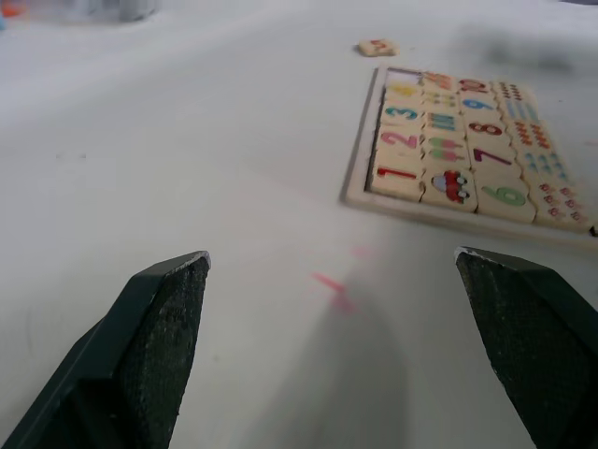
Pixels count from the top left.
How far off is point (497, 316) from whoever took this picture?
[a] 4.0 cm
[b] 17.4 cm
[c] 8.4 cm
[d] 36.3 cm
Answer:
[c]
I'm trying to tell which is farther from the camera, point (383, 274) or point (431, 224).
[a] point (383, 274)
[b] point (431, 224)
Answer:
[b]
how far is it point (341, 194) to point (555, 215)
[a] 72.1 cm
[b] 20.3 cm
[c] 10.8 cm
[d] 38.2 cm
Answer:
[c]
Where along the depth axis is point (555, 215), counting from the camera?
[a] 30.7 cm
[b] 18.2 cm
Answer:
[b]
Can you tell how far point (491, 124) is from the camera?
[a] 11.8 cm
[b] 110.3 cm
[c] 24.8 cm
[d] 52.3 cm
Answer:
[c]
